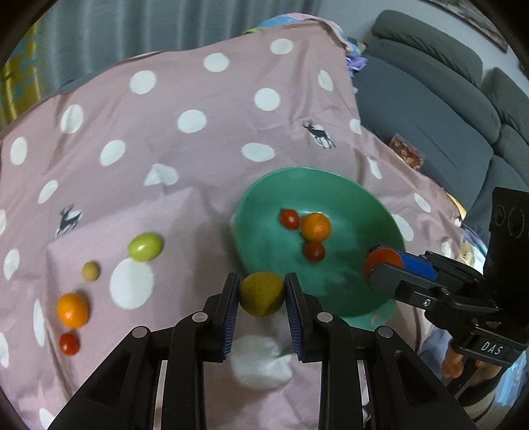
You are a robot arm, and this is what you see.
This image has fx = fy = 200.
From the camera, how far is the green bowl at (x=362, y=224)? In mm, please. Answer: 278 millimetres
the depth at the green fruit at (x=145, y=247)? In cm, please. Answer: 22.1 centimetres
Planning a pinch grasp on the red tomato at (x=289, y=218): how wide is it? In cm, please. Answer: 2.9 centimetres
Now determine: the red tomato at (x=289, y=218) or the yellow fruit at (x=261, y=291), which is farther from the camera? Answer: The red tomato
